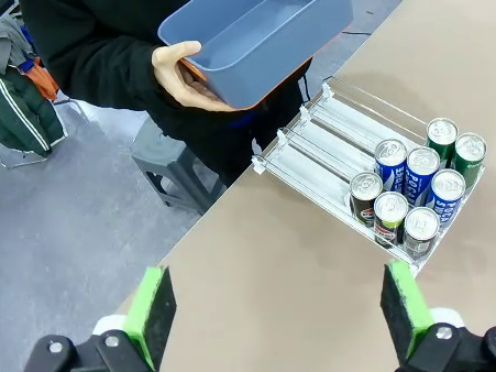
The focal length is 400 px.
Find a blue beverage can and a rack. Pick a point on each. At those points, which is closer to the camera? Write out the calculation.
Blue beverage can: pixel (390, 151), depth ≈ 60.0 cm
Rack: pixel (329, 142), depth ≈ 79.4 cm
Compare the depths: 60.0 < 79.4
Closer to the camera: blue beverage can
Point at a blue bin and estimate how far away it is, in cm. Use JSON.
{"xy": [268, 15], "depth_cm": 67.7}
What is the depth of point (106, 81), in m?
0.621
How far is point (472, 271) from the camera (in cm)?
60.0
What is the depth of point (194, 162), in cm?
158.8
